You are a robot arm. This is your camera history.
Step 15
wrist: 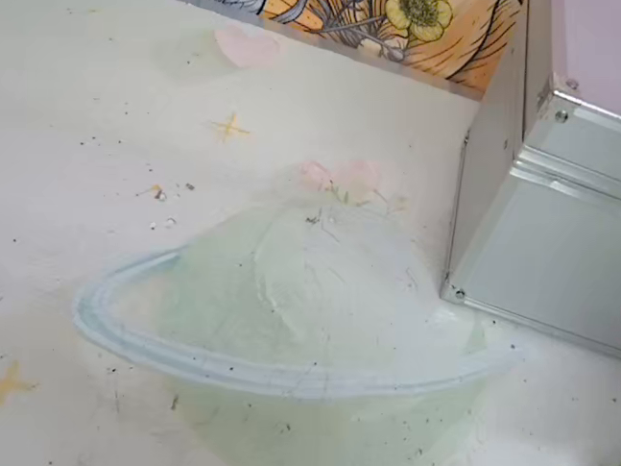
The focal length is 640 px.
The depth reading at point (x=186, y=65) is 51.4 cm.
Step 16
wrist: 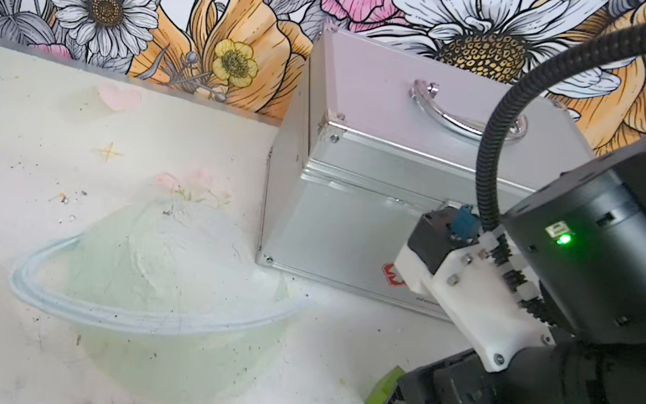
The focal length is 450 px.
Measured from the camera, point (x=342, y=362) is 40.1 cm away.
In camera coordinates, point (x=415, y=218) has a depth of 39.1 cm.
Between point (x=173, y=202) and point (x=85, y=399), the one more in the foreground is point (x=85, y=399).
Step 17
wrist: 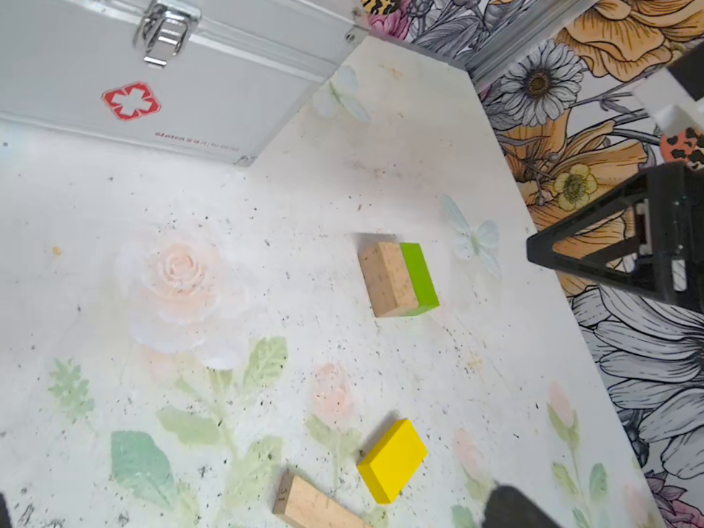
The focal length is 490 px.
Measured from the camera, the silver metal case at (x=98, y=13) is 24.3 cm away.
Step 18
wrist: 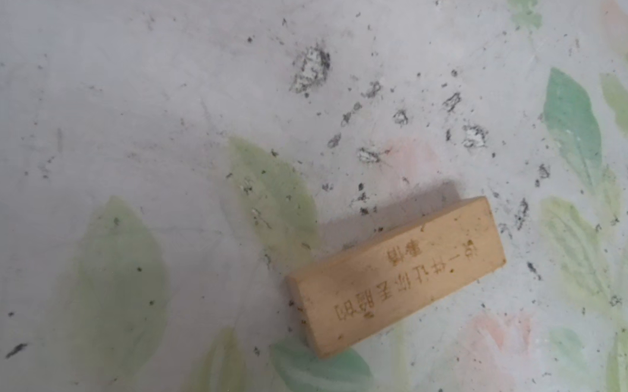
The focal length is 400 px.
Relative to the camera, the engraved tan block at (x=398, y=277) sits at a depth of 12.7 cm.
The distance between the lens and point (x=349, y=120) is 14.3 cm.
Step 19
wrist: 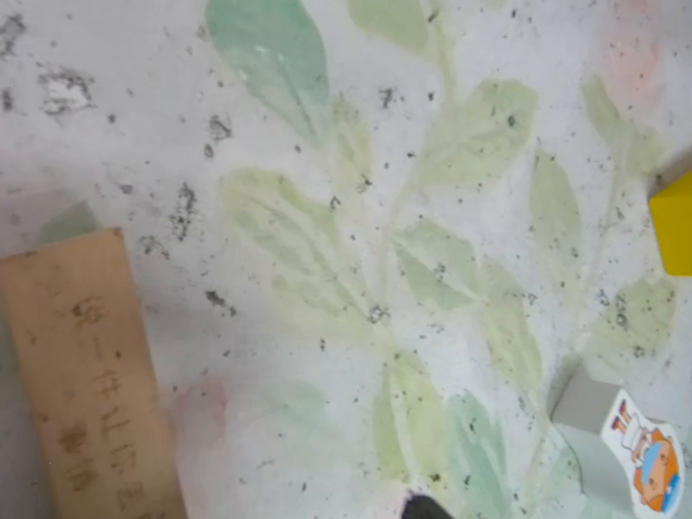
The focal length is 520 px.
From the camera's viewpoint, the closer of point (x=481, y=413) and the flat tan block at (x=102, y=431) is the flat tan block at (x=102, y=431).
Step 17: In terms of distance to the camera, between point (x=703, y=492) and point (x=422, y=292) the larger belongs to point (x=703, y=492).
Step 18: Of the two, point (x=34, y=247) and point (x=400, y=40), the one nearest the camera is point (x=34, y=247).
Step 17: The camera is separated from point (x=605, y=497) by 60.4 cm.
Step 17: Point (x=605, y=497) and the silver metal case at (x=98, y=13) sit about 65.0 cm from each other.
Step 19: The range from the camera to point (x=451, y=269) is 17.4 cm.
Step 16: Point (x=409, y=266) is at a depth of 31.8 cm.
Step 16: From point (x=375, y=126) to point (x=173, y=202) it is 20.9 cm.
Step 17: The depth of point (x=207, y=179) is 39.1 cm.
